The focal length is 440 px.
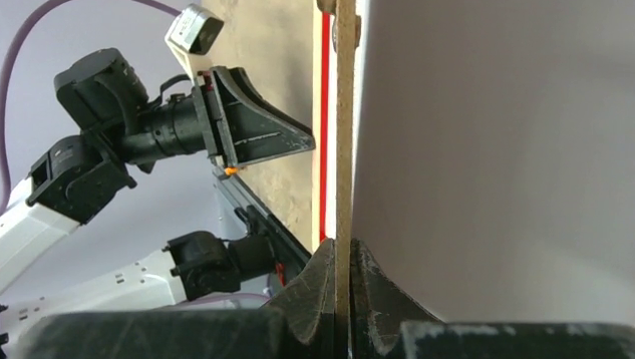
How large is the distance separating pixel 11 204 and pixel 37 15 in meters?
0.360

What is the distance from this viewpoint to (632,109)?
19.4 cm

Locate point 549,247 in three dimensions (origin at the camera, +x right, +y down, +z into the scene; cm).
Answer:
(13.9, 4.1, 25.0)

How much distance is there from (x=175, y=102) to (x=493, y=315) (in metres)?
0.356

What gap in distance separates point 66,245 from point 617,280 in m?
0.879

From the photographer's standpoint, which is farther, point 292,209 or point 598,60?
point 292,209

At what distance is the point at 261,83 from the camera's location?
59.8cm

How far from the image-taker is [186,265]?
0.588 metres

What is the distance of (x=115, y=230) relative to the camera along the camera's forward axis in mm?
866

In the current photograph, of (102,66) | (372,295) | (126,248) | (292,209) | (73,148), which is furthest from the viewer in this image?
(126,248)

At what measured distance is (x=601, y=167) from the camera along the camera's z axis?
21.2 centimetres

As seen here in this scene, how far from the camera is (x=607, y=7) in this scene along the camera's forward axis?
0.194m

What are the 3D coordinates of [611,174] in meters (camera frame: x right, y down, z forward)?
(0.149, -0.002, 0.209)

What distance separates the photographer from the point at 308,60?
1.518 ft

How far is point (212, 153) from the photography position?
44.1cm

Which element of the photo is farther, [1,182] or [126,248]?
[126,248]

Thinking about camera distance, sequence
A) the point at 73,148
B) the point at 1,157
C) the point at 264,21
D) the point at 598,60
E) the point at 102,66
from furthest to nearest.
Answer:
the point at 1,157 > the point at 264,21 > the point at 73,148 > the point at 102,66 > the point at 598,60

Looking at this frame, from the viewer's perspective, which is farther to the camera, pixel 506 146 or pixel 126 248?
pixel 126 248

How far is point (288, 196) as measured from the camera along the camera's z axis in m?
0.591

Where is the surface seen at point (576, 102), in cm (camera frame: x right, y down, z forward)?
(13.6, -4.0, 21.7)

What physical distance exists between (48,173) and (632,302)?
0.503 metres

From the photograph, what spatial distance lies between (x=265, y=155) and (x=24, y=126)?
499 millimetres

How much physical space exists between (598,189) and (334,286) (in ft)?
0.610
